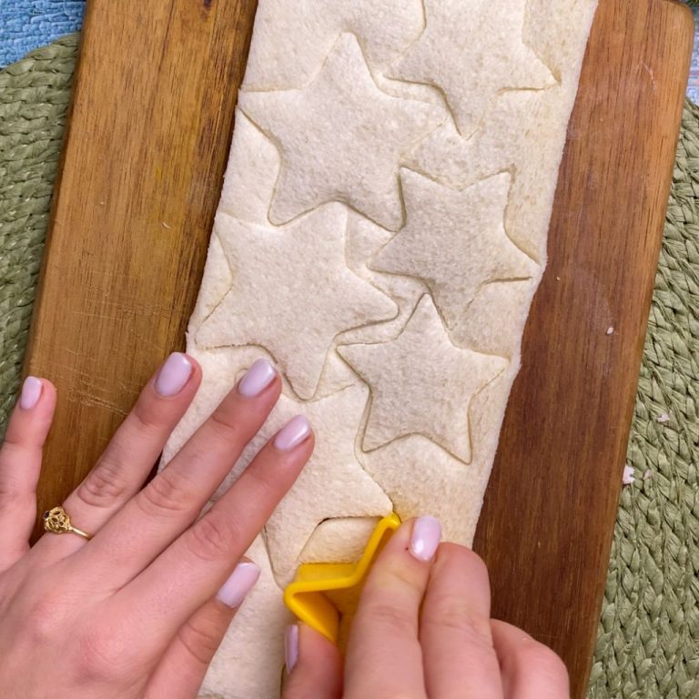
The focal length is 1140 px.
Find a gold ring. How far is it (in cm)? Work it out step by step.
Location: (61, 523)
Edge pixels: (44, 514), (91, 538)
Apparent size = √((91 - 44)² + (538 - 514)²) = 53 px
True size ≈ 1.8 cm
Distance = focal length × true size / apparent size = 1140 × 1.8 / 53 = 38.7 cm
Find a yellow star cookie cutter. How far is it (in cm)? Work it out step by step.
Location: (334, 583)
Edge pixels: (299, 619), (400, 519)
Apparent size = √((400 - 299)² + (619 - 519)²) = 142 px
True size ≈ 4.7 cm
Distance = focal length × true size / apparent size = 1140 × 4.7 / 142 = 37.7 cm
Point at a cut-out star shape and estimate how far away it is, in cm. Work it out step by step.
Location: (341, 139)
Edge pixels: (243, 110), (403, 154)
Apparent size = √((403 - 243)² + (154 - 110)²) = 166 px
True size ≈ 5.5 cm
Distance = focal length × true size / apparent size = 1140 × 5.5 / 166 = 37.8 cm
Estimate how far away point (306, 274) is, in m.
0.382
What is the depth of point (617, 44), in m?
0.403
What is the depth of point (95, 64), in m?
0.396
